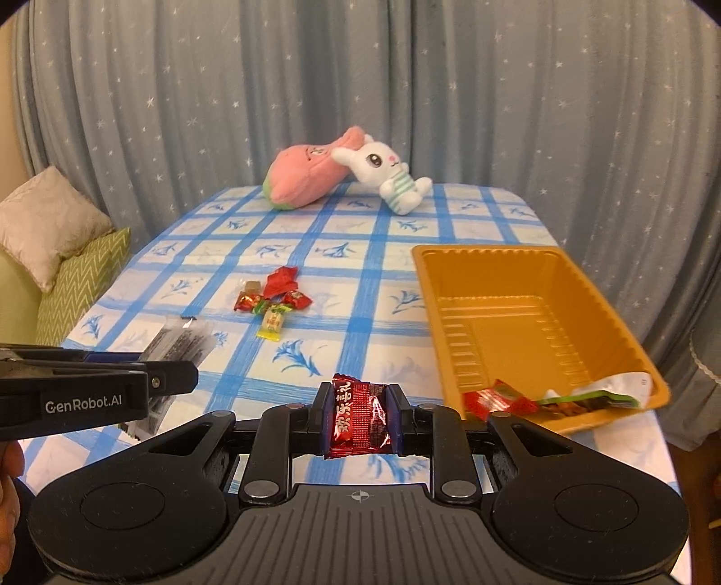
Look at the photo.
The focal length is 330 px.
What's the camera's distance to the surface at 250,128 in centimeters?
Answer: Around 78.2 centimeters.
Now determine: the surface at 327,474 or the surface at 454,123, which is farther from the camera?
Answer: The surface at 454,123.
What's the distance from my viewpoint to the surface at 376,396 in centimeters?
Answer: Around 12.8 centimeters.
Is the surface at 479,202 in front of the surface at 543,277, as seen from the camera? Yes or no?
Answer: No.
Quick one: depth of the surface at 591,70 in centimeters?
Answer: Around 52.5 centimeters.
